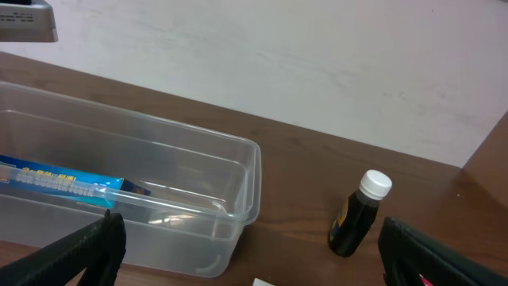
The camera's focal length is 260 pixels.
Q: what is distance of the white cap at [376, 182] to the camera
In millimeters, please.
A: About 278 millimeters.
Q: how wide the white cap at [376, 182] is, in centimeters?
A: Just about 2.9 centimeters.
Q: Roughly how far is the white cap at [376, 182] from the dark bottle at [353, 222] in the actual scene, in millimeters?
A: My estimate is 55 millimeters.
